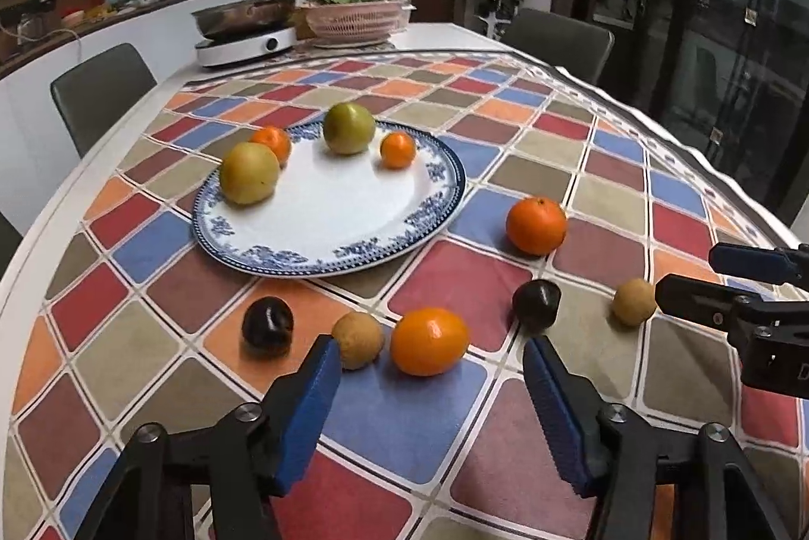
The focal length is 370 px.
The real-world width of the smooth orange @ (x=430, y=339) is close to 36 mm.
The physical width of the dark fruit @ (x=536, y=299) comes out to 24 mm.
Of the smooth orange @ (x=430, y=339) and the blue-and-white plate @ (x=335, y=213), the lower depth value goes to the smooth orange.
